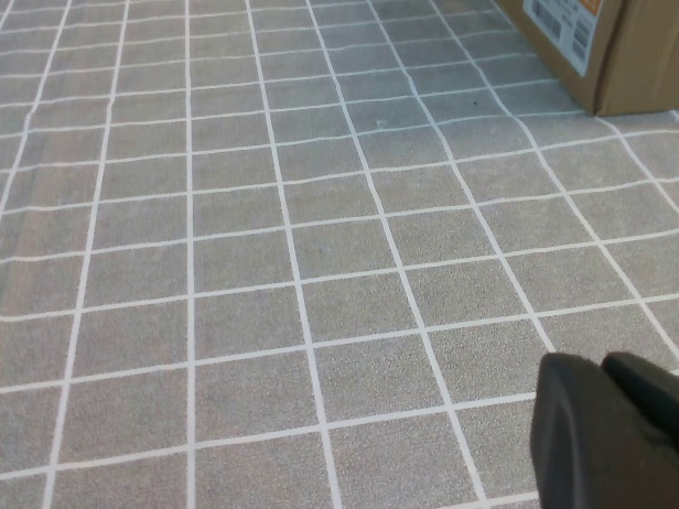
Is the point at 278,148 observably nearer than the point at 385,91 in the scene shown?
Yes

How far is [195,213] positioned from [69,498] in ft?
0.516

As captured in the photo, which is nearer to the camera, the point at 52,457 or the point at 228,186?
the point at 52,457

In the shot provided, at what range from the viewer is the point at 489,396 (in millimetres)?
258

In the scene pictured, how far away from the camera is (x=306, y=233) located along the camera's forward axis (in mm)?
332

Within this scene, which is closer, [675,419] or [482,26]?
[675,419]

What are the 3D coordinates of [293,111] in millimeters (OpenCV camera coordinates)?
(-29, -89, 419)

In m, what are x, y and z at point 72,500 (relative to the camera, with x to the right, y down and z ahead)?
(-0.092, 0.085, 0.230)

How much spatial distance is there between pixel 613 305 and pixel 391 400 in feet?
0.360

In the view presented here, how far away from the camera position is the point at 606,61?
38.3 cm

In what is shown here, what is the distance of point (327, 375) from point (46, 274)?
0.145 metres

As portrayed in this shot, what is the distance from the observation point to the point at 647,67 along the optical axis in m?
0.385

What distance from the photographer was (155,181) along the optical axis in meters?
0.367

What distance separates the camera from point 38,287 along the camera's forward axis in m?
0.308

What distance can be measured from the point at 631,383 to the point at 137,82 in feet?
1.370

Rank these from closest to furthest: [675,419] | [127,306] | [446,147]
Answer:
[675,419] < [127,306] < [446,147]

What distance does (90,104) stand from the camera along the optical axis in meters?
0.430

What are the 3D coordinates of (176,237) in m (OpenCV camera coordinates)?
(-0.081, -0.008, 0.332)

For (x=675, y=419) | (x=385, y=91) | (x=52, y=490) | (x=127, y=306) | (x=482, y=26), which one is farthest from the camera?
(x=482, y=26)

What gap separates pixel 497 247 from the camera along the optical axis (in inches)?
12.65

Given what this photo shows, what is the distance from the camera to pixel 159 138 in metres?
0.399

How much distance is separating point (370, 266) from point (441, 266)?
33 mm

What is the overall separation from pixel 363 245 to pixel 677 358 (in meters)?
0.143
